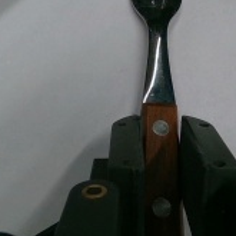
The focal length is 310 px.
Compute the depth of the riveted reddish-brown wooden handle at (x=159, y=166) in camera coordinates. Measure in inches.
Depth: 3 in.

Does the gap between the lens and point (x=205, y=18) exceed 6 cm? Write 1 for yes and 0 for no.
1

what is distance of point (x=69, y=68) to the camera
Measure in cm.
Approximately 13 cm.

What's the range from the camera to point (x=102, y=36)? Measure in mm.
It's 135 mm away.

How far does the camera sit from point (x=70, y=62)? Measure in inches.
That's 5 in.

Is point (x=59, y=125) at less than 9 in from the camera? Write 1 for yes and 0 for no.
1

